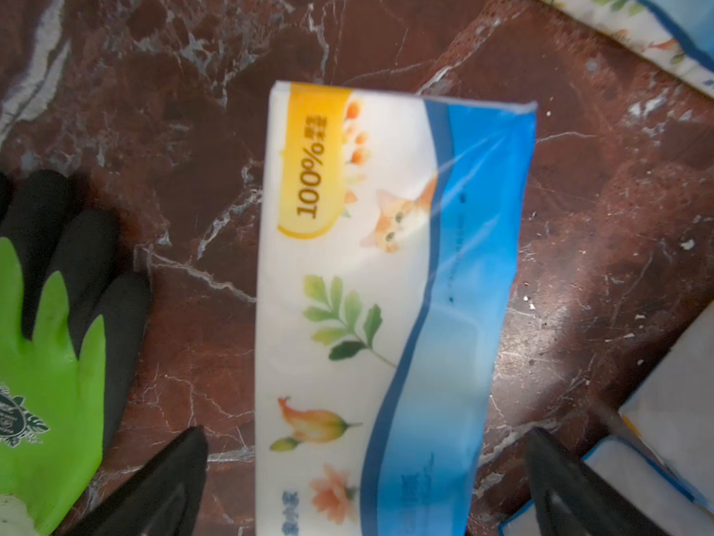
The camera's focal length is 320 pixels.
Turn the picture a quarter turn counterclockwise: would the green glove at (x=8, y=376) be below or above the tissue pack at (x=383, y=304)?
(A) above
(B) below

B

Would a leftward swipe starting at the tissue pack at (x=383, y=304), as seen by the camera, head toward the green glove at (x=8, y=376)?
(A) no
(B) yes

B

